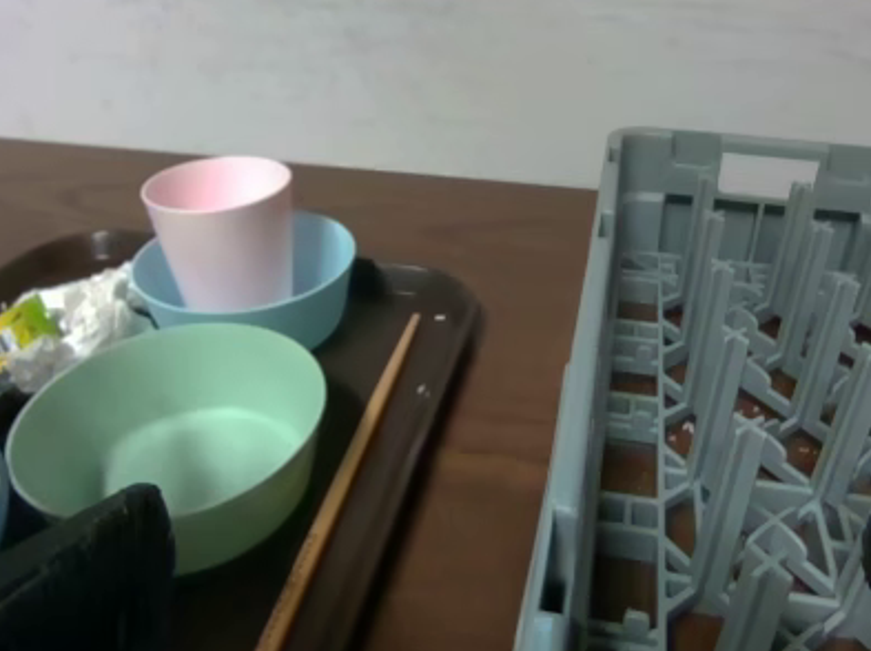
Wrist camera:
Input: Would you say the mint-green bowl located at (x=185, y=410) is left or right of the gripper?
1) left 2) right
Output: 1
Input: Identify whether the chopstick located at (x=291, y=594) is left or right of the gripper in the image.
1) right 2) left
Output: 2
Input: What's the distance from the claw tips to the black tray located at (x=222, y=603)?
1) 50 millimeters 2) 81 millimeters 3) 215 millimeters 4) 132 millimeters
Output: 3
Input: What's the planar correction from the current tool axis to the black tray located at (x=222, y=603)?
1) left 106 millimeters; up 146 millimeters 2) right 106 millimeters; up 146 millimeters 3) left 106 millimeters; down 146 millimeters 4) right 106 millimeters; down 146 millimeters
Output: 3
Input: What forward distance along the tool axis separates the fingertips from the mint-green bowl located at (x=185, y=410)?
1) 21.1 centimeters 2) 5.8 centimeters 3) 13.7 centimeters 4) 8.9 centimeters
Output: 1
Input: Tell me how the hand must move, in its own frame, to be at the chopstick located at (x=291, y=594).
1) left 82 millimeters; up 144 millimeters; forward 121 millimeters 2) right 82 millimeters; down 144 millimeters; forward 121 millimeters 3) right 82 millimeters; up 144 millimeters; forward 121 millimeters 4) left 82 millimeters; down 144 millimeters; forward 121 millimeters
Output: 4
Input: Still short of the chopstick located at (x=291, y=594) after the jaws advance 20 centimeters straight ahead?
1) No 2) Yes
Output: 1
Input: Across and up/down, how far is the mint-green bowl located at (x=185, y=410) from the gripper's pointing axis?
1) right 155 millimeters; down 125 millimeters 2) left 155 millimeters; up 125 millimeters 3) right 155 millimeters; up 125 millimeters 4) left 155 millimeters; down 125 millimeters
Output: 4
